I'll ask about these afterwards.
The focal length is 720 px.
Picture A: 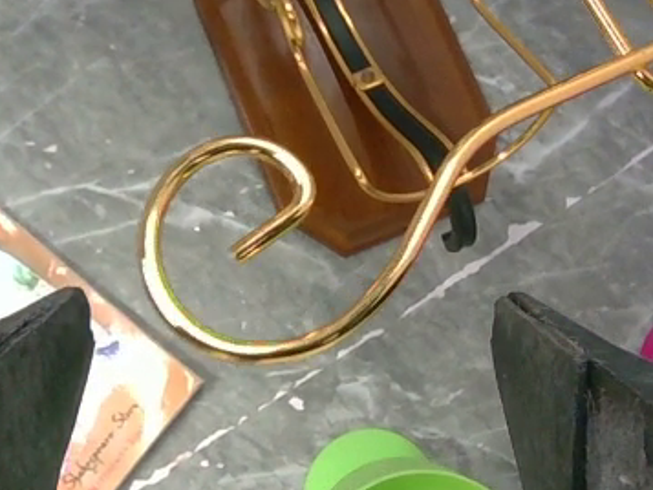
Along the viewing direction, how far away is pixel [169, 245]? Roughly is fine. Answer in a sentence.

From the viewpoint of this photo, pixel [169, 245] is 414 millimeters away.

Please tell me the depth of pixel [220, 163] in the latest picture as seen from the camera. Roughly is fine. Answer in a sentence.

From where the picture was taken, pixel [220, 163] in the latest picture is about 422 millimeters away.

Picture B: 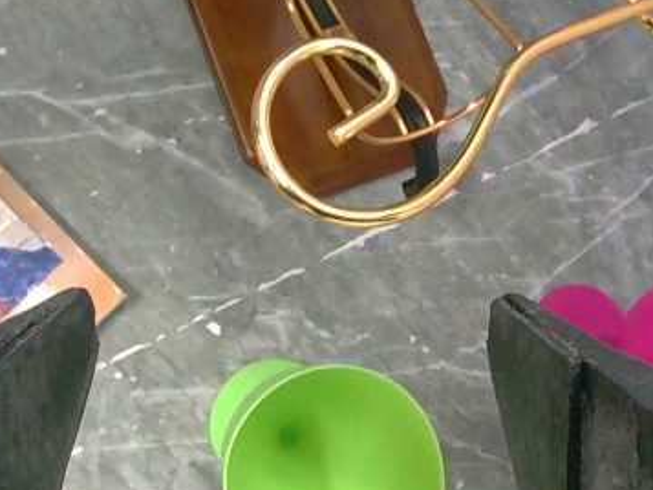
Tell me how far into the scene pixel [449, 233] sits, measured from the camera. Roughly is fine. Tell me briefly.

In camera coordinates, pixel [449, 233] has a depth of 460 millimeters.

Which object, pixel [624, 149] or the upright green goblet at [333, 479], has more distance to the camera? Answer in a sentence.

Given pixel [624, 149] and the upright green goblet at [333, 479], the farther one from the lens is pixel [624, 149].

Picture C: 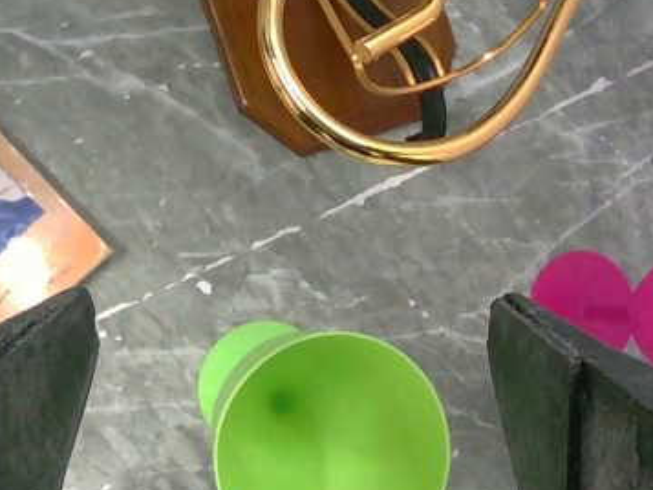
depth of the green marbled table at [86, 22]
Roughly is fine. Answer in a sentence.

Relative to the camera, the green marbled table at [86, 22] sits at a depth of 393 millimeters.

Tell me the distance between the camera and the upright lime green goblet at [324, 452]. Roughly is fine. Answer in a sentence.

Judging by eye, the upright lime green goblet at [324, 452] is 331 millimeters from the camera.

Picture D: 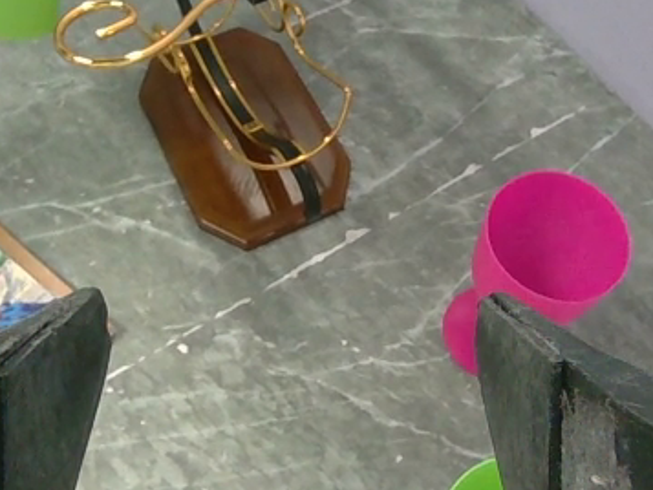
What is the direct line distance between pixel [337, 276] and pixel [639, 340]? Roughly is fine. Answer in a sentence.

Pixel [639, 340] lies at a distance from pixel [337, 276] of about 237 millimeters.

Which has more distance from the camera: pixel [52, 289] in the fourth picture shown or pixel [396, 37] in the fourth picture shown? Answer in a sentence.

Of pixel [396, 37] in the fourth picture shown and pixel [52, 289] in the fourth picture shown, the one sitting further away is pixel [396, 37] in the fourth picture shown.

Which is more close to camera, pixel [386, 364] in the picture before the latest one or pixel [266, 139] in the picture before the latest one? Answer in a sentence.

When pixel [386, 364] in the picture before the latest one and pixel [266, 139] in the picture before the latest one are compared by distance to the camera, the closer is pixel [386, 364] in the picture before the latest one.

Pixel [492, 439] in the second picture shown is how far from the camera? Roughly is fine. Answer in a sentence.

Pixel [492, 439] in the second picture shown is at a depth of 453 millimeters.

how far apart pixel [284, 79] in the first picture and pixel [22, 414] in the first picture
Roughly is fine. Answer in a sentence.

The distance separating pixel [284, 79] in the first picture and pixel [22, 414] in the first picture is roughly 329 millimeters.

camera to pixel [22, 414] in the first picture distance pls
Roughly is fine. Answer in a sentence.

The distance between the lens and pixel [22, 414] in the first picture is 113 millimeters.

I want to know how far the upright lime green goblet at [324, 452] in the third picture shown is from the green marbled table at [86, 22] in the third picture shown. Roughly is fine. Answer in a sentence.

Measured point to point, the upright lime green goblet at [324, 452] in the third picture shown and the green marbled table at [86, 22] in the third picture shown are 262 millimeters apart.

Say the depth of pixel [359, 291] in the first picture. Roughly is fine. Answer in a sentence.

Relative to the camera, pixel [359, 291] in the first picture sits at a depth of 416 millimeters.

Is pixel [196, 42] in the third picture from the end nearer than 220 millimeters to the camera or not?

no

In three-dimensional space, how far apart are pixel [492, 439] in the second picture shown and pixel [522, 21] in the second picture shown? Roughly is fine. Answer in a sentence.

As the crow flies, pixel [492, 439] in the second picture shown to pixel [522, 21] in the second picture shown is 279 millimeters.

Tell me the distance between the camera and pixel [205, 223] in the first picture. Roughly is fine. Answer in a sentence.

The distance from the camera to pixel [205, 223] in the first picture comes out to 417 millimeters.

